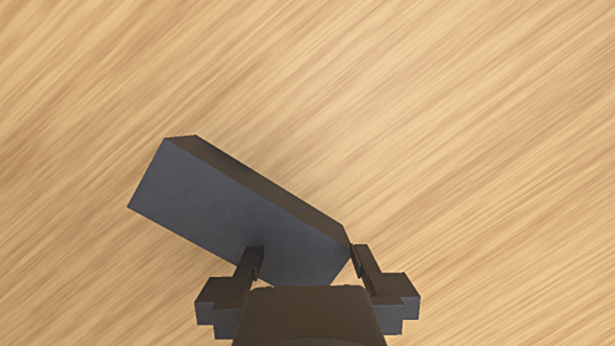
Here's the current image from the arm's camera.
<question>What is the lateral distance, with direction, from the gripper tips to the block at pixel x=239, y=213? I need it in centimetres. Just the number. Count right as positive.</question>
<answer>-4.7</answer>
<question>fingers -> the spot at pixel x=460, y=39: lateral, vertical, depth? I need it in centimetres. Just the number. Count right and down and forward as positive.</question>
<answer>[12.6, -15.5, 5.6]</answer>
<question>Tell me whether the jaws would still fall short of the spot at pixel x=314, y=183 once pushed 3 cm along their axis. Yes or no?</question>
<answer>yes</answer>
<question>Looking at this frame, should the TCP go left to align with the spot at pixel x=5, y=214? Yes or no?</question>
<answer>yes</answer>
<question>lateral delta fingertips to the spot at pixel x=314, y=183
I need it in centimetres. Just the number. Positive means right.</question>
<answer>0.8</answer>
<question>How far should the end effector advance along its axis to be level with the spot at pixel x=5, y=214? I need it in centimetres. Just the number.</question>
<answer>4.5</answer>
